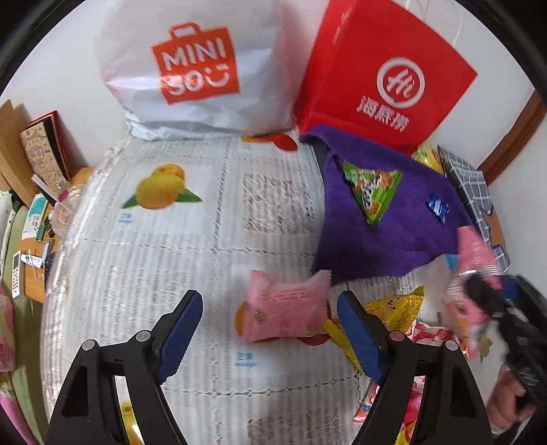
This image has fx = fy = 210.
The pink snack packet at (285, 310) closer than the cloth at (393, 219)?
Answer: Yes
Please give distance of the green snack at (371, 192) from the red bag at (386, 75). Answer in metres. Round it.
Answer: About 0.18 m
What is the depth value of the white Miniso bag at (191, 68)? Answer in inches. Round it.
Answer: About 6 in
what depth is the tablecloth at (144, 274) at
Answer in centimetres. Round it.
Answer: About 15 cm
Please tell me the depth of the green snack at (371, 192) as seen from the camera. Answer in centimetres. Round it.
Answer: About 21 cm
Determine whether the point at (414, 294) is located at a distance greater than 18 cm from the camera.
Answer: No
